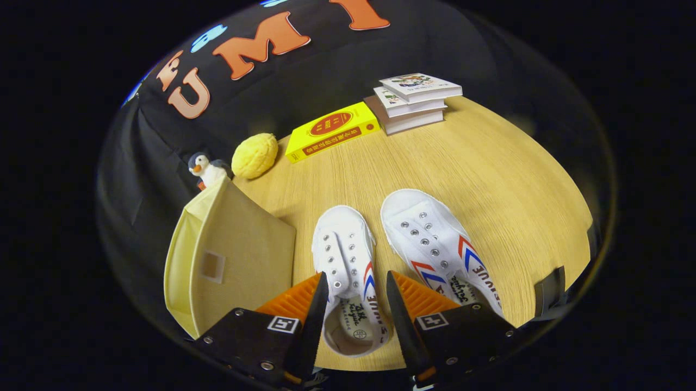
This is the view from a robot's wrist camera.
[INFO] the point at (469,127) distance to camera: 325 millimetres
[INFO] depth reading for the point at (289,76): 483 millimetres
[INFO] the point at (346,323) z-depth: 145 millimetres
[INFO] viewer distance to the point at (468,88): 497 millimetres
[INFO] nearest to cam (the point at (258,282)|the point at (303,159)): The point at (258,282)
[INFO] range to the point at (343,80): 525 millimetres
